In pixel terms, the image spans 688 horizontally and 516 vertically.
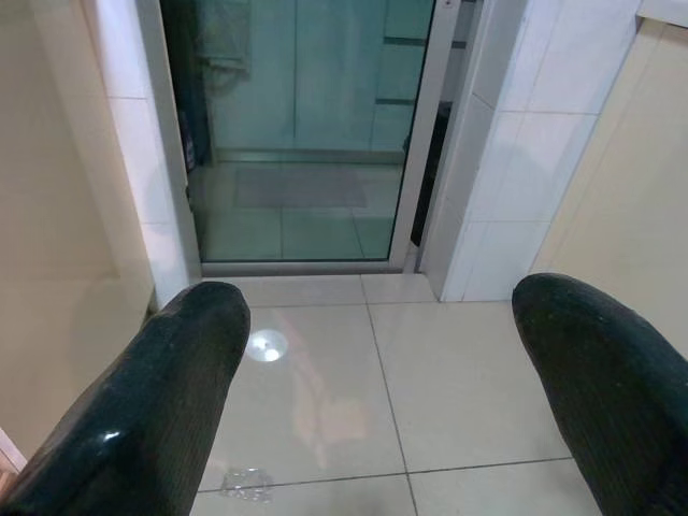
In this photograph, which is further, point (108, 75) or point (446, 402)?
point (446, 402)

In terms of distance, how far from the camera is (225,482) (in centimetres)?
77.9

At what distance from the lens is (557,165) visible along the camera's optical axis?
99.8 centimetres

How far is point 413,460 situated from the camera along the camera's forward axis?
832 mm

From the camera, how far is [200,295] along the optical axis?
87mm

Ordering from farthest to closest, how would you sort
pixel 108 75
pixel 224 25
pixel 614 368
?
pixel 224 25 > pixel 108 75 > pixel 614 368

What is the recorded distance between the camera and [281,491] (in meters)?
0.78

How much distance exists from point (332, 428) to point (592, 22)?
0.92 m

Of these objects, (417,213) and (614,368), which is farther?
(417,213)

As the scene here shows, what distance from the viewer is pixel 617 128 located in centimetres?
90.2

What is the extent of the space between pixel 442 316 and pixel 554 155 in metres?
0.45

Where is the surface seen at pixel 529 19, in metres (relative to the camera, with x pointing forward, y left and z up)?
(0.806, -0.338, 0.438)

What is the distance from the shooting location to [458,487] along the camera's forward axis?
0.81 metres

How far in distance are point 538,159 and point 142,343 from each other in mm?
1050

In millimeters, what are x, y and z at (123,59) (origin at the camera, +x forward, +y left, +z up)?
(712, 363, 322)

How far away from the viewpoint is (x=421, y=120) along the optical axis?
1044 mm

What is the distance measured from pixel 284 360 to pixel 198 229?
43.6cm

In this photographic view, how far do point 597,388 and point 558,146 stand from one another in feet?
3.38

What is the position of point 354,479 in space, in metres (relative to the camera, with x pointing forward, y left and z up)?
(0.804, -0.015, -0.408)

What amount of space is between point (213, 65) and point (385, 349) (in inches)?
28.48

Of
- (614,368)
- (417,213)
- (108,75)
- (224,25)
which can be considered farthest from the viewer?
(417,213)

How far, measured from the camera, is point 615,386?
6.8 centimetres
